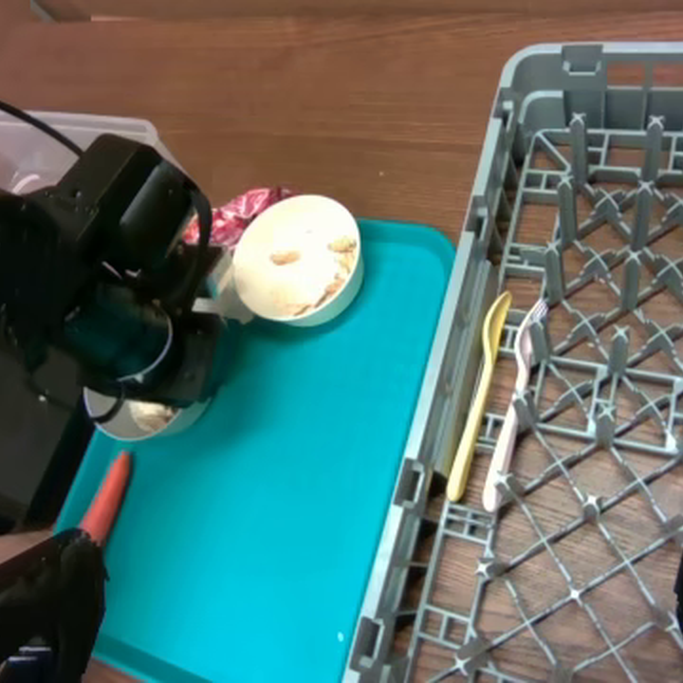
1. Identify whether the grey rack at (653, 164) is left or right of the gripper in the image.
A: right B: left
A
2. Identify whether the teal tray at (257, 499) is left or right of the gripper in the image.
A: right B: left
B
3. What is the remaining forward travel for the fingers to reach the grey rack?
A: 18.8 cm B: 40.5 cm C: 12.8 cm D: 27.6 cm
B
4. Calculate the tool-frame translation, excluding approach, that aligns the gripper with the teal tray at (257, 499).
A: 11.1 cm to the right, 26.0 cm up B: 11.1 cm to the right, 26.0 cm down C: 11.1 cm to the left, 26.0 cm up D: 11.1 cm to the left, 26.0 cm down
D
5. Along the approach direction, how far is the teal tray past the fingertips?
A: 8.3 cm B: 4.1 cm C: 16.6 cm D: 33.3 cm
D
